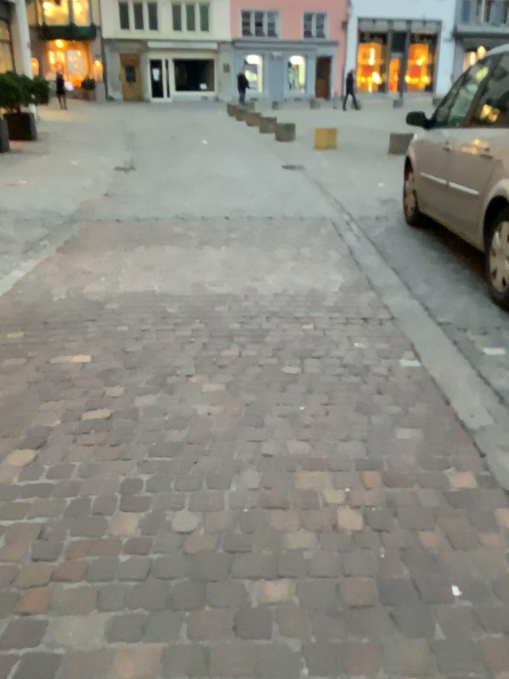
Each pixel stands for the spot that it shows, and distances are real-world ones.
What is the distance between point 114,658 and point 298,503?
80 centimetres

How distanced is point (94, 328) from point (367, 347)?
1554 millimetres

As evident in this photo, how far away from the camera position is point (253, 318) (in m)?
3.94

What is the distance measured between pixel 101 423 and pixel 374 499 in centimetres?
117

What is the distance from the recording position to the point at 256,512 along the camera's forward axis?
2.17 meters

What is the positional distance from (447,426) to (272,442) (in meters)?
0.75

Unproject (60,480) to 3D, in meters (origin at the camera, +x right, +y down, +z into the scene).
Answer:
(-0.69, 0.50, 2.37)

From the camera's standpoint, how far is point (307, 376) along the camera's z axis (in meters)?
3.19

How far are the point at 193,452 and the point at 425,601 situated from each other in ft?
3.43

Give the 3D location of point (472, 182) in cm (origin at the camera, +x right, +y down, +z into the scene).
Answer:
(147, -106, 445)

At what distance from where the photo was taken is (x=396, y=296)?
436 centimetres

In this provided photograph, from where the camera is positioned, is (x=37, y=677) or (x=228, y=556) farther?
(x=228, y=556)

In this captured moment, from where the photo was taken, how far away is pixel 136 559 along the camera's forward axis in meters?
1.95

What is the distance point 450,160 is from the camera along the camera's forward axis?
15.5 feet

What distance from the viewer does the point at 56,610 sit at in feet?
5.82

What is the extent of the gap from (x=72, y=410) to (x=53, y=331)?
3.57 feet

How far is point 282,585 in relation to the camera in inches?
72.7

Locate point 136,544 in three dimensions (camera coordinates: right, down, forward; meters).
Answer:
(-0.36, 0.62, 2.02)

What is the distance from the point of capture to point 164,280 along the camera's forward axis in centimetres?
469
